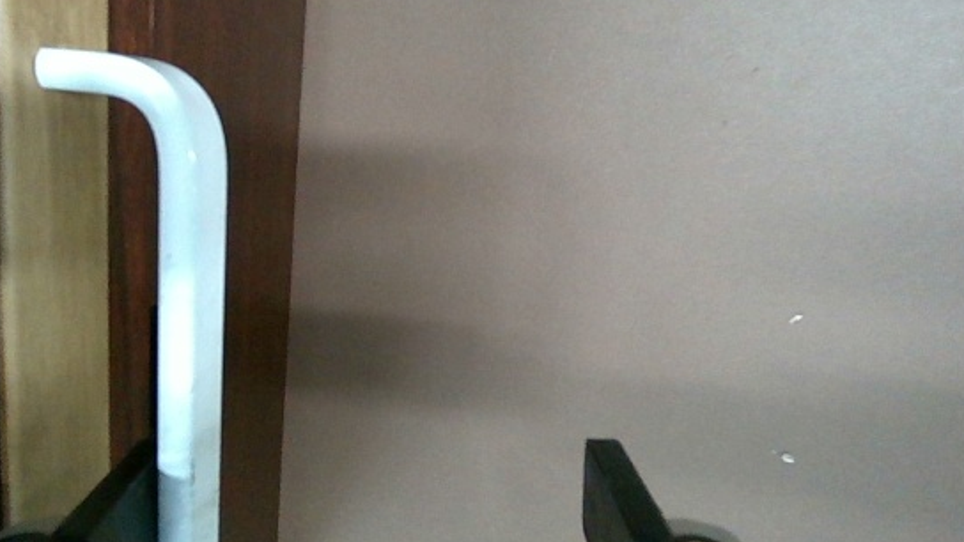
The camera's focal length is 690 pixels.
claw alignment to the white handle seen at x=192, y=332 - Left: 3.3 cm / up: 4.3 cm.
